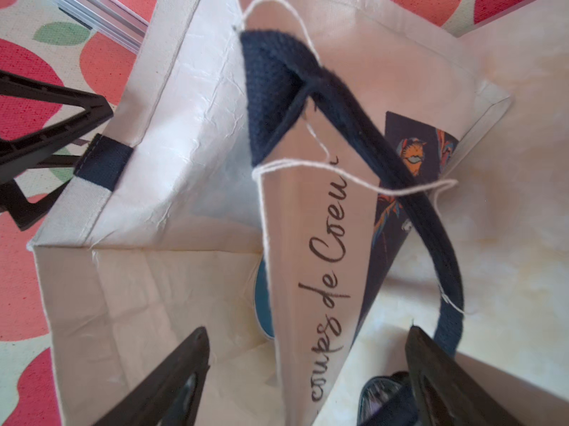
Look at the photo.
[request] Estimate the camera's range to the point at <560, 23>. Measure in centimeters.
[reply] 18.1
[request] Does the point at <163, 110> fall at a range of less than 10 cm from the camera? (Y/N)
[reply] N
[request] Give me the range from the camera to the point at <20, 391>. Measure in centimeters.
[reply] 36.3
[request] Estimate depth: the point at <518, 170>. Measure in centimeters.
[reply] 17.8
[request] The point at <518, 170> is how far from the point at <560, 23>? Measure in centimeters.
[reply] 12.9
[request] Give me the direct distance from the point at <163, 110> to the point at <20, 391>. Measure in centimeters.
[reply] 44.9
